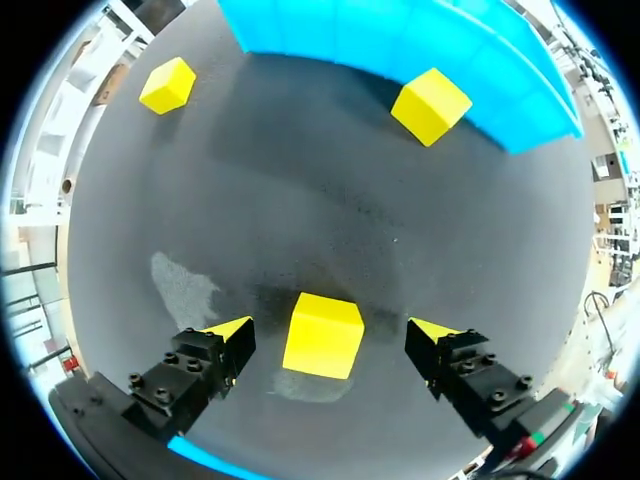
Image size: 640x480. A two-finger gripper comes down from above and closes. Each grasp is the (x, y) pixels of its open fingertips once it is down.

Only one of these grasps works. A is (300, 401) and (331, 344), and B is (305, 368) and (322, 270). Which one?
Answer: B

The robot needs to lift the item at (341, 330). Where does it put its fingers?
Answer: [[273, 314], [371, 335]]

